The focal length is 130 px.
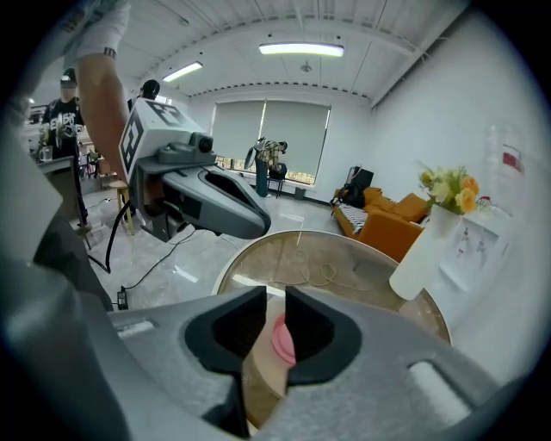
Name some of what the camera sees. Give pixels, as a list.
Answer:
- pink trash [283,341]

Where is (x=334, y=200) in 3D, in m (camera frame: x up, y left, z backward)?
(0.374, -1.097, -2.332)

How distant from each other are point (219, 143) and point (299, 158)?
261.5 cm

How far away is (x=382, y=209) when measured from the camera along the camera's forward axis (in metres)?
1.397

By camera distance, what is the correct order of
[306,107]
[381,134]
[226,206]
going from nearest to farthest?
[226,206] < [381,134] < [306,107]

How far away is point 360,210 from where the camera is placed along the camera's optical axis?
1676mm

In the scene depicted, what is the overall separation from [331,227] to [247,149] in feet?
10.504

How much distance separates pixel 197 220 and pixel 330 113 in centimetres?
401.2

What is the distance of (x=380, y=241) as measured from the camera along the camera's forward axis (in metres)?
0.900

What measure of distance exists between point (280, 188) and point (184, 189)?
12.108 ft

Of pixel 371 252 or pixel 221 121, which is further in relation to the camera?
pixel 221 121

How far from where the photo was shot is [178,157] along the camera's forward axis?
104mm

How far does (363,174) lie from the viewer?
7.829ft

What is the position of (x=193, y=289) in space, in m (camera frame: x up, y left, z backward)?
(-0.400, 0.478, -0.615)

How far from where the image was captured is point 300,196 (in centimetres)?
368.4

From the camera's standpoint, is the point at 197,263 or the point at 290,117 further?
the point at 290,117

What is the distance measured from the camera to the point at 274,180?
10.931 feet

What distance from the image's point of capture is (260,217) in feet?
0.385
